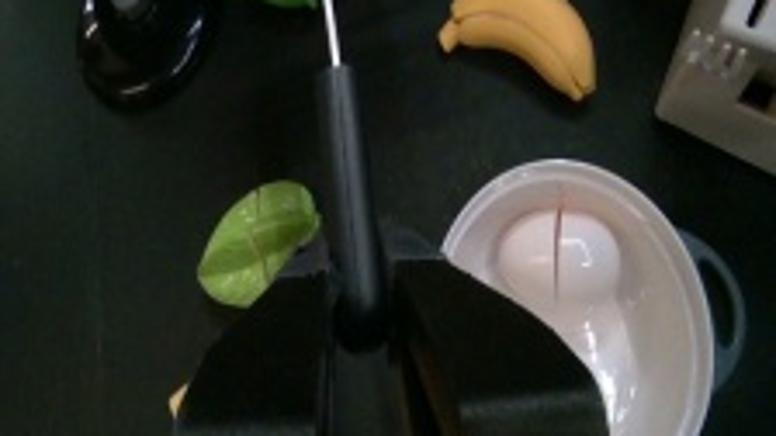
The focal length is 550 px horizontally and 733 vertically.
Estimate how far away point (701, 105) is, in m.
0.287
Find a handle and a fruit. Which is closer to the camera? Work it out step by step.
Handle: pixel (729, 344), depth: about 27.4 cm
Fruit: pixel (521, 15), depth: about 33.0 cm
Compare the depths: 27.4 < 33.0
Closer to the camera: handle
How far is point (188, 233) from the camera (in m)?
0.356
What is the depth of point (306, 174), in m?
0.351
